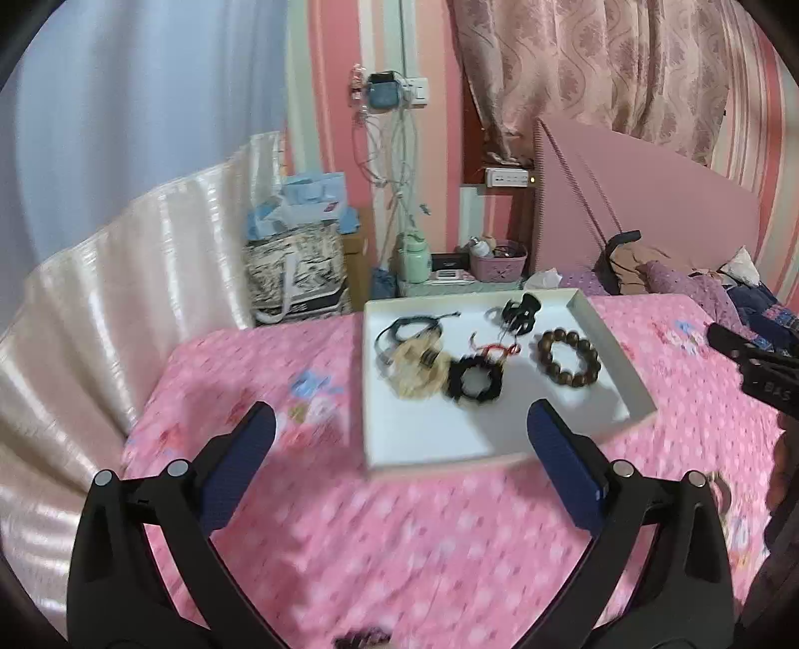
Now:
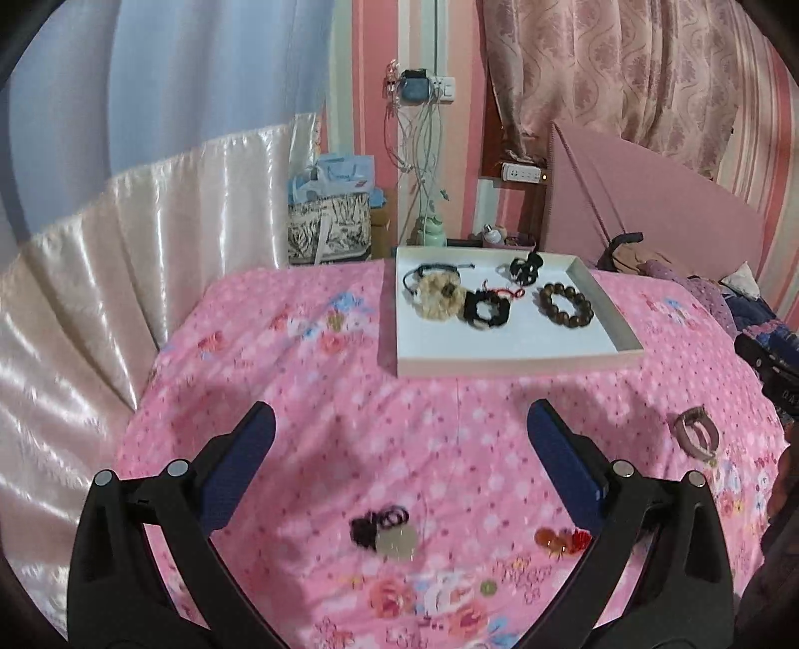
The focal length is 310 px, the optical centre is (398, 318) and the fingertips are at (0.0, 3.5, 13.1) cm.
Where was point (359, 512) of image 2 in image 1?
[340, 632]
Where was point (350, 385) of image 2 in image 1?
[319, 495]
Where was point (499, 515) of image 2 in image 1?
[485, 628]
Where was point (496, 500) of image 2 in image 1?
[483, 614]
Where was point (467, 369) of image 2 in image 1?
[452, 467]
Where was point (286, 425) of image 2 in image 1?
[254, 543]
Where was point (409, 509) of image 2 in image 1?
[391, 629]
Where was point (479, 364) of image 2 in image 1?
[465, 461]
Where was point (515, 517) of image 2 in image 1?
[503, 628]
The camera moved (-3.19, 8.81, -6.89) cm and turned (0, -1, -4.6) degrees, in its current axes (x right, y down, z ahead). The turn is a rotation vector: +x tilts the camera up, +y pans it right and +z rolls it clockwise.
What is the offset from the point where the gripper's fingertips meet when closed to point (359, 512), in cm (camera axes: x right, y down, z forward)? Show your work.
In image 1: (340, 632)
Lens distortion: too large to triangulate
Estimated depth ≈ 21.4 cm
Right of the camera ≈ -3.2 cm
Down from the camera ≈ 15.8 cm
From the fingertips = (right, down, depth) - fingertips = (-3.2, 15.8, 21.4) - (0.0, 3.5, 13.1) = (-3.2, 12.3, 8.3) cm
Between the fingers? no
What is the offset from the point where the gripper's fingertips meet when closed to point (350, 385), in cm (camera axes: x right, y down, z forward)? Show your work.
In image 1: (319, 495)
Lens distortion: too large to triangulate
Estimated depth ≈ 31.6 cm
Right of the camera ≈ -5.0 cm
Down from the camera ≈ 7.0 cm
From the fingertips = (right, down, depth) - fingertips = (-5.0, 7.0, 31.6) - (0.0, 3.5, 13.1) = (-5.0, 3.5, 18.5) cm
Between the fingers? no
